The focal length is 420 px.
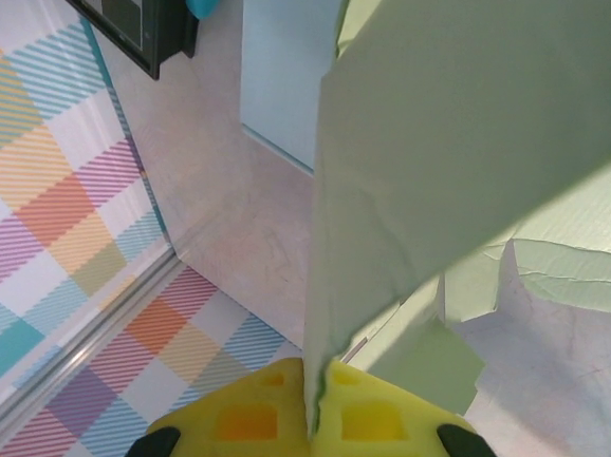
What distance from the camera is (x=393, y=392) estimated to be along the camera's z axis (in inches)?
2.94

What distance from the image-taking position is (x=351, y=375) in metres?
0.08

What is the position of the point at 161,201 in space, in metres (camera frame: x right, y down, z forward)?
(-0.230, -0.044, 0.657)

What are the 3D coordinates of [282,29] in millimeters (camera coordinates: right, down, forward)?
(-12, -108, 222)

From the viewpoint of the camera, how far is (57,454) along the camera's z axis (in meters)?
0.68

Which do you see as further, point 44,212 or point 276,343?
point 276,343

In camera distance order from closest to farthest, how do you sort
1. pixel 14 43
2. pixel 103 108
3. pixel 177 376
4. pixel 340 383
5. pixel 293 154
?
pixel 340 383
pixel 293 154
pixel 14 43
pixel 103 108
pixel 177 376

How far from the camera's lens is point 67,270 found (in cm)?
64.4

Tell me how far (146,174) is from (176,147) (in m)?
0.17

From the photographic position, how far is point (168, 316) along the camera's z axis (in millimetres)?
820

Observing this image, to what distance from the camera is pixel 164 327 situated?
807mm

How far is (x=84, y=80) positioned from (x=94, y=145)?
3.72 inches

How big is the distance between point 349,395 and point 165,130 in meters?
0.46

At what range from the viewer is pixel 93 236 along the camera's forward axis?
0.65m

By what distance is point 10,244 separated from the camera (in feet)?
1.73

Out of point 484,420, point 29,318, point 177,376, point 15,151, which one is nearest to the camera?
point 15,151

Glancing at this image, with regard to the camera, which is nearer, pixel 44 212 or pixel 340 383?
pixel 340 383

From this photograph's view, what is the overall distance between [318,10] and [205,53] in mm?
171

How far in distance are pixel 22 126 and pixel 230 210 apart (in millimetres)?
250

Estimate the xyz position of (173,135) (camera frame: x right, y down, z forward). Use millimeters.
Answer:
(-152, -108, 476)

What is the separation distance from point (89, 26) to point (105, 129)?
141 millimetres

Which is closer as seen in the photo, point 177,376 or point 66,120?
point 66,120

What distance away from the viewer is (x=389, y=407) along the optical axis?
7.0cm
